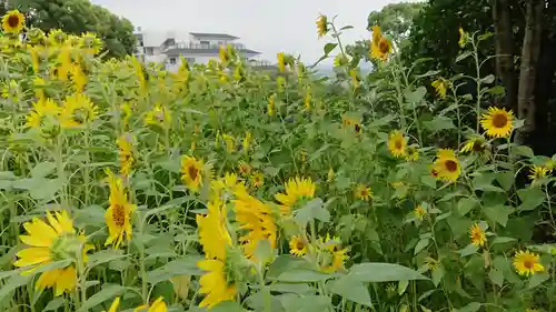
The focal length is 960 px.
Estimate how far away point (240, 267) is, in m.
2.27
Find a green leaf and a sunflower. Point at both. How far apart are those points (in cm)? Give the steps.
Green leaf: at (384, 272), depth ≈ 227.5 cm
Sunflower: at (52, 250), depth ≈ 235.2 cm
Difference in the image plane ≈ 80.4 cm
Depth difference = 235.2 - 227.5 = 7.7 cm
Straight-line distance = sqrt(difference in the image plane^2 + depth difference^2) = sqrt(80.4^2 + 7.7^2) = 80.8 cm
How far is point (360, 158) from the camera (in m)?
3.17
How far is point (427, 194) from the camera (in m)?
3.03
